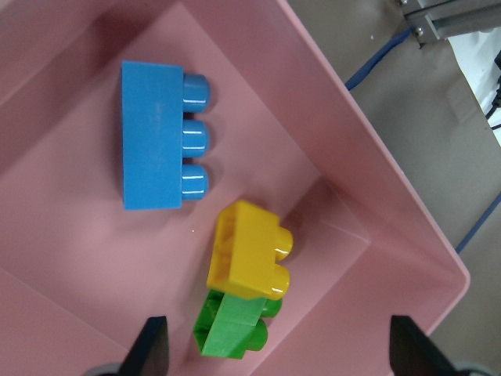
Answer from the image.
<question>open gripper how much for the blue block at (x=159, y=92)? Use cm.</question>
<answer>Probably around 5.5 centimeters.</answer>
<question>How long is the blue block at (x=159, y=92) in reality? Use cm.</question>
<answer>close to 9.2 centimeters</answer>
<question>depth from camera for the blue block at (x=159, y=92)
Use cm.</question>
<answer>Approximately 22.9 centimeters.</answer>
